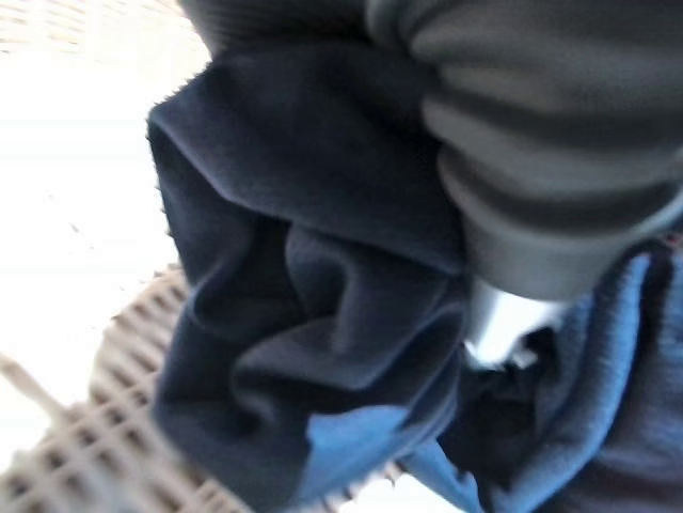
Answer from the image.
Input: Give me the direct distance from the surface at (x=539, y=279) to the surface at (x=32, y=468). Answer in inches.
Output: Just about 6.1 in.
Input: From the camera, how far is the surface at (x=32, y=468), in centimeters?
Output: It's about 10.4 cm away.
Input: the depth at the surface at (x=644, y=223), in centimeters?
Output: The surface at (x=644, y=223) sits about 5.5 cm away.
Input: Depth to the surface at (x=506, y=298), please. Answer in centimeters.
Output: The surface at (x=506, y=298) sits about 6.8 cm away.
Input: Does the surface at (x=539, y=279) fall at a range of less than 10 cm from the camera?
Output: yes
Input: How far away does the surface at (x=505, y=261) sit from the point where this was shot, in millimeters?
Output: Close to 62 mm.
